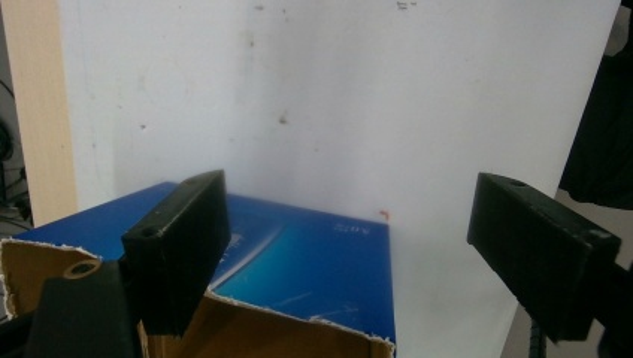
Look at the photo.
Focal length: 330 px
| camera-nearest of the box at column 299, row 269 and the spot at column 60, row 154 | box at column 299, row 269 |
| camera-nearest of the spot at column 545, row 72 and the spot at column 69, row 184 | spot at column 545, row 72 |
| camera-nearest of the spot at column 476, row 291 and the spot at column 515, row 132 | spot at column 515, row 132 |
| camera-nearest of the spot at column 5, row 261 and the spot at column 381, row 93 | spot at column 5, row 261 |
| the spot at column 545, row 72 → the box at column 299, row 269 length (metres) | 0.255 |
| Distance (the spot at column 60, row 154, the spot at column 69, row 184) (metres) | 0.037 |
